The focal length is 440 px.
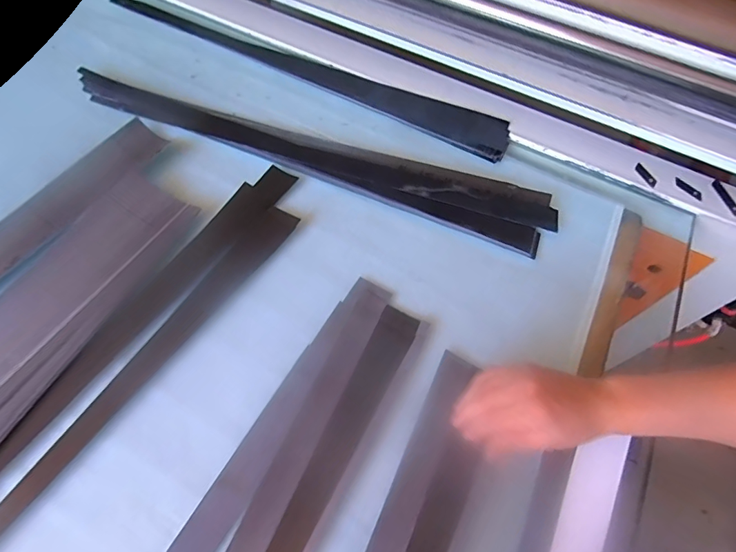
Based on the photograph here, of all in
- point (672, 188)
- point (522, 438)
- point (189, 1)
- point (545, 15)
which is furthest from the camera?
point (189, 1)

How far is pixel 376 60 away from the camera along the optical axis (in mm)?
782

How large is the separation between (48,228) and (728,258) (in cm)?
101.1

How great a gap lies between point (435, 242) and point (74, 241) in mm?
471

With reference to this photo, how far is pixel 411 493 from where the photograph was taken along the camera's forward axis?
46.3 cm

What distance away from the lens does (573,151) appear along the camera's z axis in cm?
70.0

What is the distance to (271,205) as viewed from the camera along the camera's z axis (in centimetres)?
63.5

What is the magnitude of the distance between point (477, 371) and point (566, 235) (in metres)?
0.243

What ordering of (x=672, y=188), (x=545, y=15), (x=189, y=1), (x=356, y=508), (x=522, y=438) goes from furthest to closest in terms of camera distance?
(x=189, y=1), (x=672, y=188), (x=545, y=15), (x=356, y=508), (x=522, y=438)

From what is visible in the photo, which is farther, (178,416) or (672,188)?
(672,188)

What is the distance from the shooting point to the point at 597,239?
620mm

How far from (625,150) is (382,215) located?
0.423 metres

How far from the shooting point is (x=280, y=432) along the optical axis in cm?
46.3

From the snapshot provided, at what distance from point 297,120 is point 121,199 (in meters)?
0.306

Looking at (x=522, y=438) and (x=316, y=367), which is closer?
(x=522, y=438)

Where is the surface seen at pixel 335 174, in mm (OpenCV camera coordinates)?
(-47, -149, 644)

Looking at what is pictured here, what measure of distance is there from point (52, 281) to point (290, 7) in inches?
23.47

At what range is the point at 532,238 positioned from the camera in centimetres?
61.1

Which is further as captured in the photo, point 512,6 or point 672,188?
point 672,188

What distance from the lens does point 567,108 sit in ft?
2.166

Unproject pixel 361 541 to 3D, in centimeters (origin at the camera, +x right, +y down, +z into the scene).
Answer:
(-0.6, 25.6, 42.5)

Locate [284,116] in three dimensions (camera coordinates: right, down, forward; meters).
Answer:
(-0.141, -0.269, 0.746)

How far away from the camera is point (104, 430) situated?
0.483m
